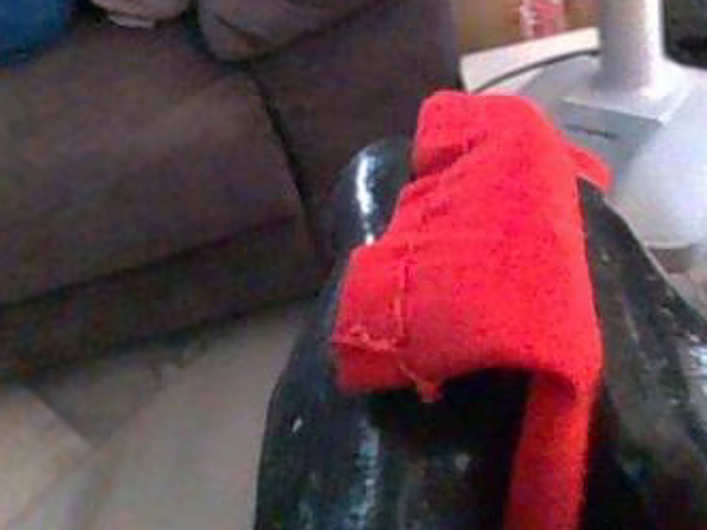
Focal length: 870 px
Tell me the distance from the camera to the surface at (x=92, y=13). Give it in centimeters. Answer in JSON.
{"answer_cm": 97.8}
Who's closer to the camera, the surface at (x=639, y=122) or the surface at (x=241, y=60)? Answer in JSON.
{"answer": "surface at (x=639, y=122)"}
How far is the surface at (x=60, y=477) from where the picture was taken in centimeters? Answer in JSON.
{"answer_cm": 107.4}
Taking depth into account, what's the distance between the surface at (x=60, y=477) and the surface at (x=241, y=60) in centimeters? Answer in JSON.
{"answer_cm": 56.2}
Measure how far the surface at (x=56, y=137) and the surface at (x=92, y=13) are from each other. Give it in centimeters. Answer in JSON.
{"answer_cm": 17.5}
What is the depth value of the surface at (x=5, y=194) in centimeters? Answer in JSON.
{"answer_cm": 91.0}
